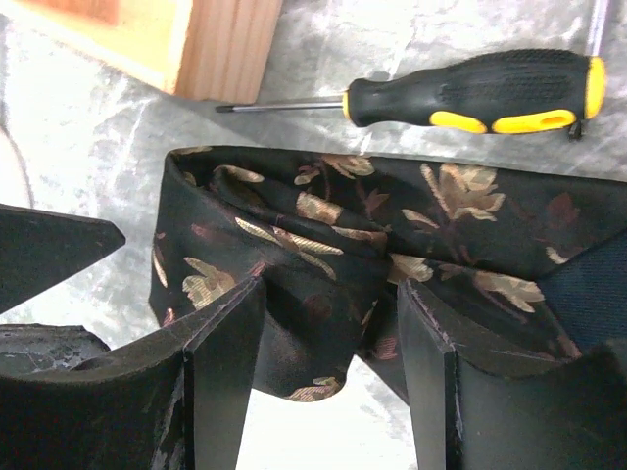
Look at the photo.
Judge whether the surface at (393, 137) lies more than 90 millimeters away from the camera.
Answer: yes
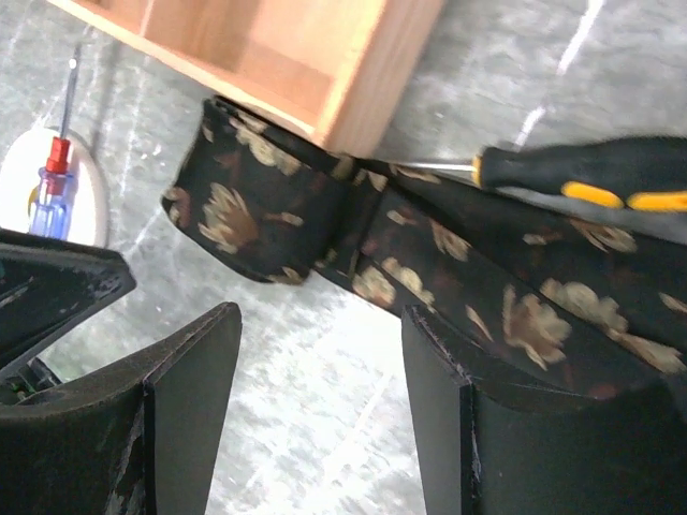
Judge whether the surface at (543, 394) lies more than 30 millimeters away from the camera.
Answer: yes
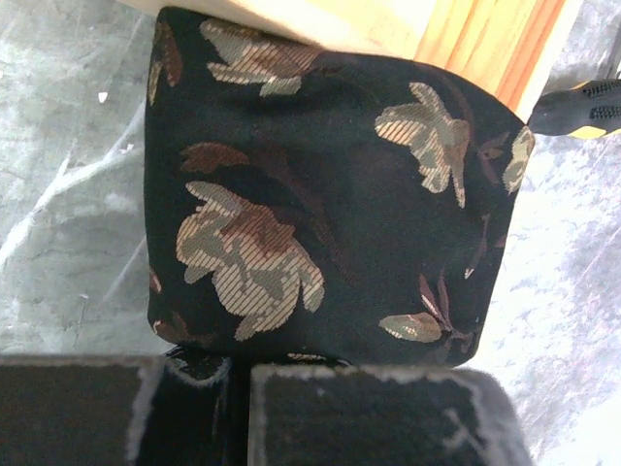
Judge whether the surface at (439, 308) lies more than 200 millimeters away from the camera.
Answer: no
